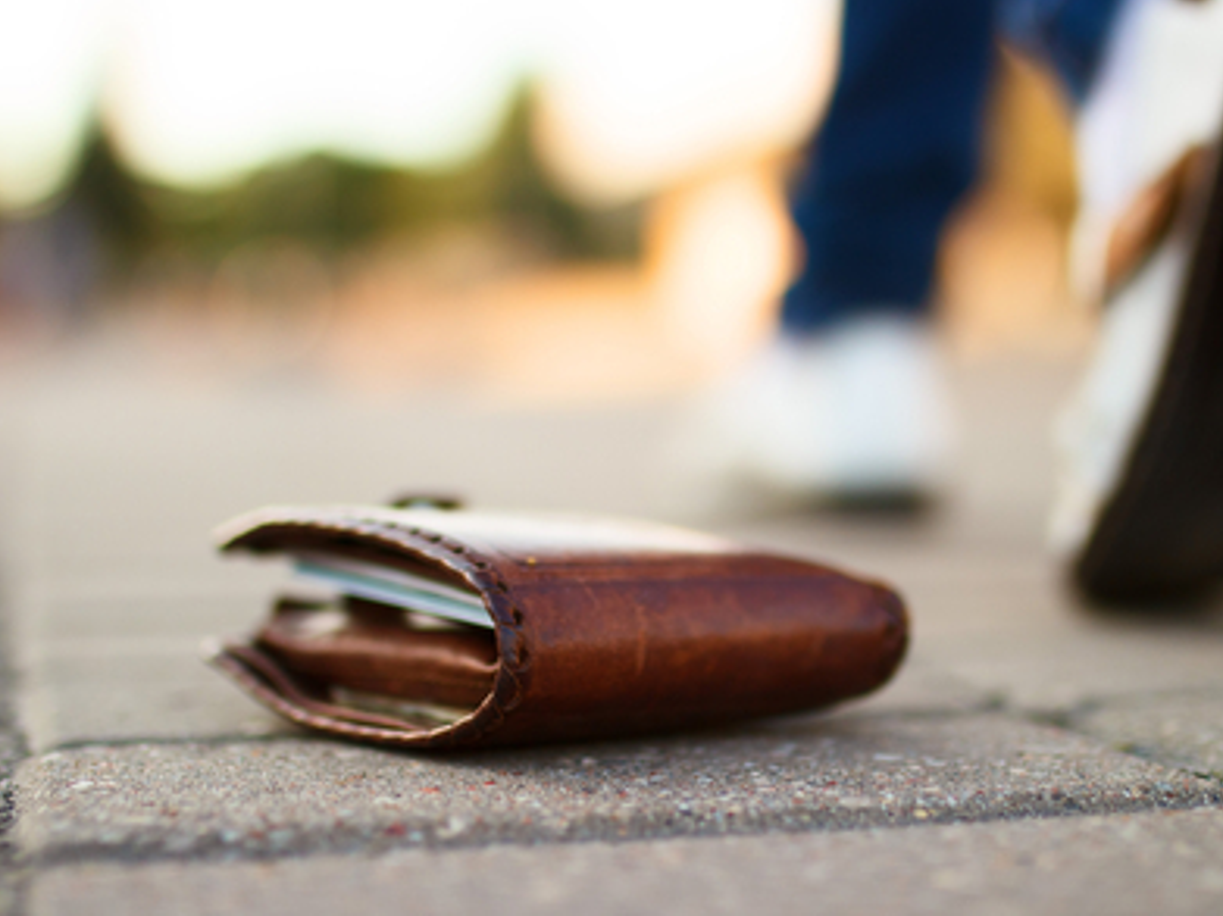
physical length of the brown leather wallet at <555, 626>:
124 mm
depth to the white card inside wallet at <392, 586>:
418 mm
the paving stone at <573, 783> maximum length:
202 mm
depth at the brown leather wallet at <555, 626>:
383 mm
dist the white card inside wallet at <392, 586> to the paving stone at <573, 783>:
60 mm
